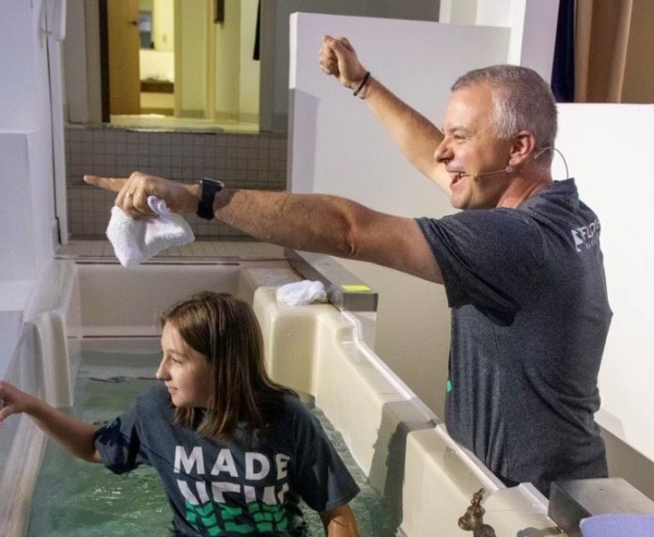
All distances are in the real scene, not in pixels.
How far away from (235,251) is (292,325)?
36.5 inches

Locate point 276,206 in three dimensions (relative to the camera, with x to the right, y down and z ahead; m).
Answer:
(-0.07, -0.09, 1.02)

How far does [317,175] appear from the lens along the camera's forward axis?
2.65 metres

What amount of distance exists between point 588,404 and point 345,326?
2.68 ft

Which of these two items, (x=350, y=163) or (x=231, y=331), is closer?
(x=231, y=331)

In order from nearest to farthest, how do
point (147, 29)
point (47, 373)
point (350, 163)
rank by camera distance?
1. point (47, 373)
2. point (350, 163)
3. point (147, 29)

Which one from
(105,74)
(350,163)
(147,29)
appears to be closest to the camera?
(350,163)

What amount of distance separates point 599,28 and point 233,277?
167 centimetres

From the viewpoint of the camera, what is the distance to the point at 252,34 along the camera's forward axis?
510 cm

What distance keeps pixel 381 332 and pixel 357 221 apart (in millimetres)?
1767

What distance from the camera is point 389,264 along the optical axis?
106cm

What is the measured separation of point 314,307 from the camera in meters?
2.15

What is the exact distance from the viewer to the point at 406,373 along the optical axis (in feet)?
9.18

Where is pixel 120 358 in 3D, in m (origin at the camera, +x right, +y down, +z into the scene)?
(-0.74, 0.32, 2.57)

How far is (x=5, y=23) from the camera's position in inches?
80.6

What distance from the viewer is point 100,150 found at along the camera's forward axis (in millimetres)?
3617

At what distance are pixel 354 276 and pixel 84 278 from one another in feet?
3.40

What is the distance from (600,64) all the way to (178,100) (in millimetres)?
4264

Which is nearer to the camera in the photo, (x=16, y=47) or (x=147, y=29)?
(x=16, y=47)

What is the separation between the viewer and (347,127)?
8.64ft

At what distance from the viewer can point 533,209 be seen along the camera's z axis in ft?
3.73

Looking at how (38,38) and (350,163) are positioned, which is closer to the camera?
(38,38)

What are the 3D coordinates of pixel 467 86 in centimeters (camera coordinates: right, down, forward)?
(25, -32, 126)
